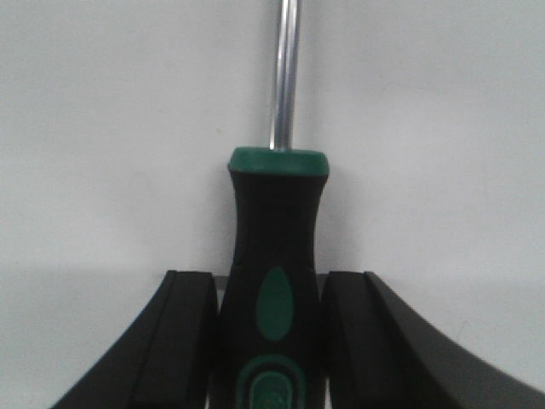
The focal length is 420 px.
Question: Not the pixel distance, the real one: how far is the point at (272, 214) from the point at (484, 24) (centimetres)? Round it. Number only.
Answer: 8

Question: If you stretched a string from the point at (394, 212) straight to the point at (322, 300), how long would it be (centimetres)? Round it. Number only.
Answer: 4

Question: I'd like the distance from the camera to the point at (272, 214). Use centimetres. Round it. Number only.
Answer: 10

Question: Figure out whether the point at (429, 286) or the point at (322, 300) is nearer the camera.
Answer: point at (322, 300)

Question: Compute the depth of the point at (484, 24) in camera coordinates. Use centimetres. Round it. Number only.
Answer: 12

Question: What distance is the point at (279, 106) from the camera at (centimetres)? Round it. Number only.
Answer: 12

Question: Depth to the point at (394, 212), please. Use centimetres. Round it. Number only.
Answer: 13

